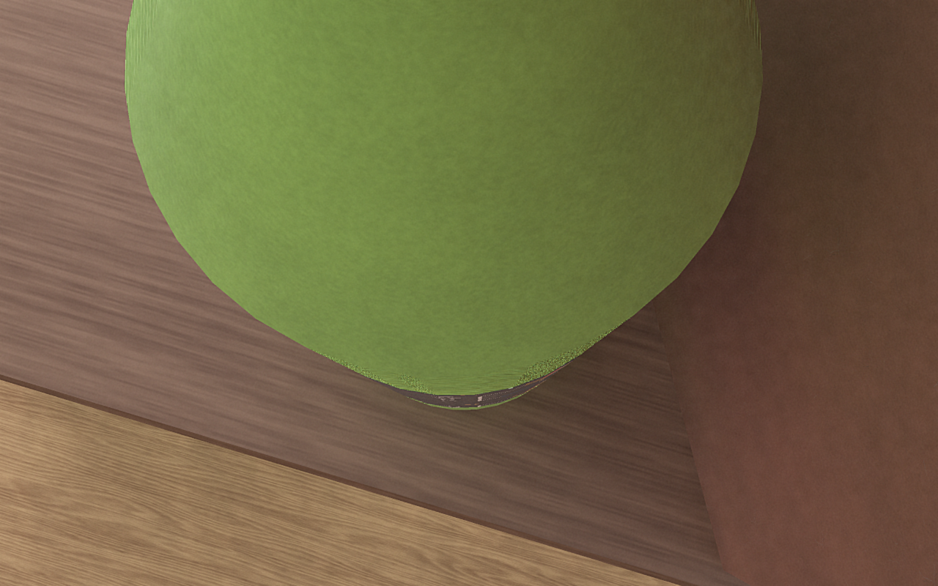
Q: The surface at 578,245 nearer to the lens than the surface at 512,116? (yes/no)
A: No
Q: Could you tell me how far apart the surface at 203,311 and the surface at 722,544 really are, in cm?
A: 19.5 centimeters
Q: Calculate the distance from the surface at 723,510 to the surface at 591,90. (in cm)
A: 26.0 centimeters
